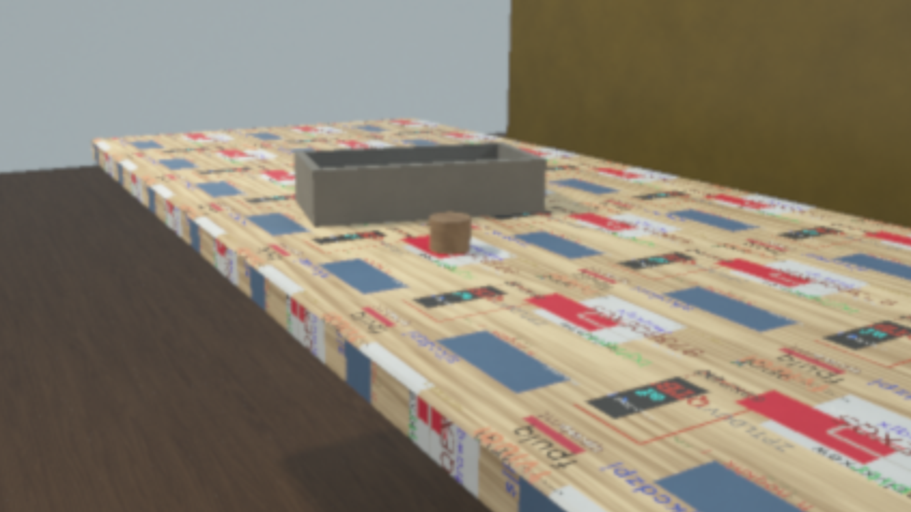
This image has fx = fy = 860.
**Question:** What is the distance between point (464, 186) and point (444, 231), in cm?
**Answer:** 11.7

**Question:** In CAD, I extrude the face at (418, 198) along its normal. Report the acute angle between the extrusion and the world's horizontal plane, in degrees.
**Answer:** 0

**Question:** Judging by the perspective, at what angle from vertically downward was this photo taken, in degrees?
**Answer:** 74

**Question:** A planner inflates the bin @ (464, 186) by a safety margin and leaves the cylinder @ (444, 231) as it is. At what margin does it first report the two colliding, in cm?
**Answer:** 7.6

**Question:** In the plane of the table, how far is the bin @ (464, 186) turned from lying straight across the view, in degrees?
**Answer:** 19

